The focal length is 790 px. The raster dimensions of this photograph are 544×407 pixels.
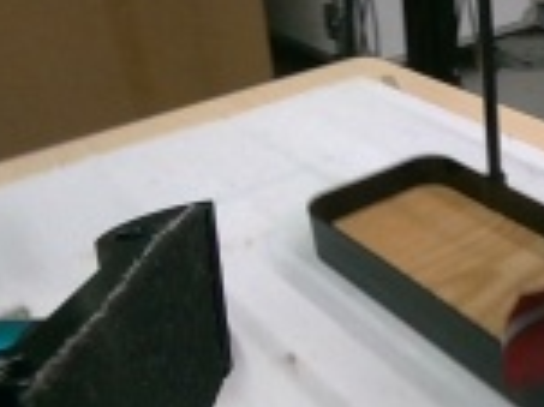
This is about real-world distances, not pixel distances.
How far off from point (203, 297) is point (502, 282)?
1.019ft

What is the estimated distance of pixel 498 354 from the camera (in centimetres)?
31.9

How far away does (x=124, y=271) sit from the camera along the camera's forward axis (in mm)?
83

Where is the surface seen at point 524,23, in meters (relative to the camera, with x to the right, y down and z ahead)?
(0.889, -0.645, 2.675)

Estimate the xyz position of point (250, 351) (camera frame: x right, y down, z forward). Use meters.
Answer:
(-0.009, 0.071, 0.388)

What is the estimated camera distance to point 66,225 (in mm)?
534

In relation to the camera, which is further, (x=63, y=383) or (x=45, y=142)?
(x=45, y=142)

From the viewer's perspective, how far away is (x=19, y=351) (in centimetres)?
7.2

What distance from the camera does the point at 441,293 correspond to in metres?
0.384

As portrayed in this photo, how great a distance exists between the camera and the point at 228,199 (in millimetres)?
534

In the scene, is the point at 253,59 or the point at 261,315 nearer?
the point at 261,315

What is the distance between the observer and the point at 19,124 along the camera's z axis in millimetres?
2041

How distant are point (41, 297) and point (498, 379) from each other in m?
0.259

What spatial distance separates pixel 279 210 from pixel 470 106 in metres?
0.245

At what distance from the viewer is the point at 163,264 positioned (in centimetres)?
8.9

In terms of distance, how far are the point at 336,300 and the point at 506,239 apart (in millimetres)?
99

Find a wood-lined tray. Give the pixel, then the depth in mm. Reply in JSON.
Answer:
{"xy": [459, 253], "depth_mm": 414}

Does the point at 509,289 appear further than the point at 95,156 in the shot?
No
